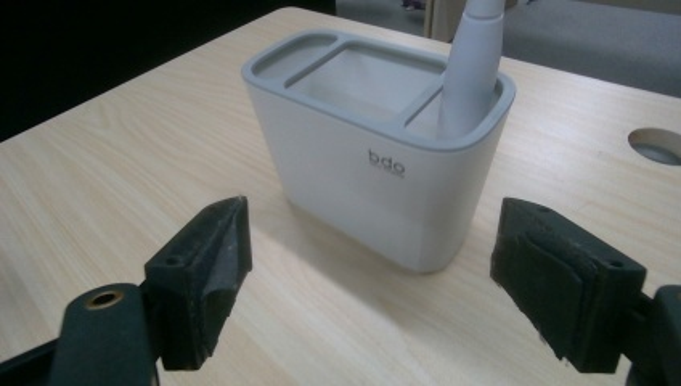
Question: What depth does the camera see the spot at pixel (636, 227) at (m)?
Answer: Roughly 0.24m.

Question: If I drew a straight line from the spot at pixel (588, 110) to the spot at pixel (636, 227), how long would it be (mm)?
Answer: Roughly 141mm.

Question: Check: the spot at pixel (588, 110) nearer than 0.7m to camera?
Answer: Yes.

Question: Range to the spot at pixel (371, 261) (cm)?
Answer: Roughly 24cm.

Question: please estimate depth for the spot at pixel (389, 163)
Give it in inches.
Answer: Roughly 7in.

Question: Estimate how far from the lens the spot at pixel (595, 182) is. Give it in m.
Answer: Roughly 0.27m.

